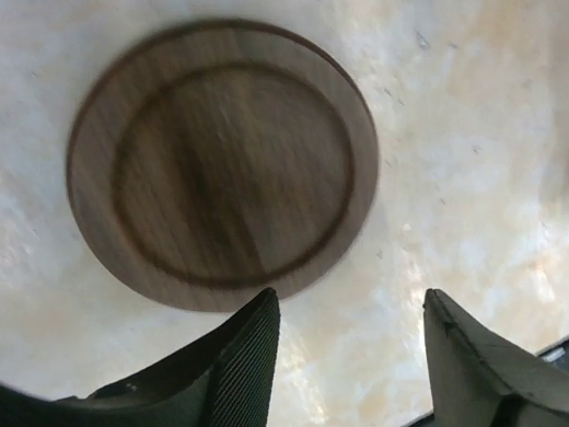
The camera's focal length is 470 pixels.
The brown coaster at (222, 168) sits 13.8 cm from the camera.
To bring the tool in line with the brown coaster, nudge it left.
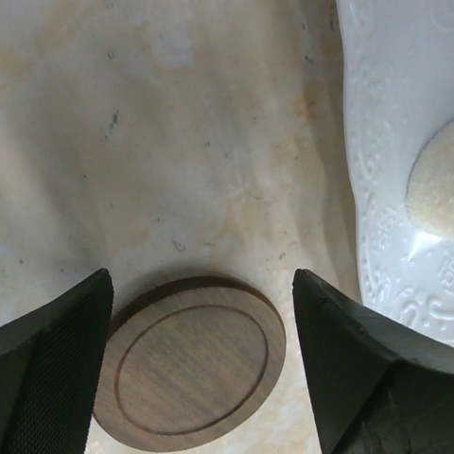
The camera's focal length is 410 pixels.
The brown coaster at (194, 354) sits 17.3 cm from the camera.
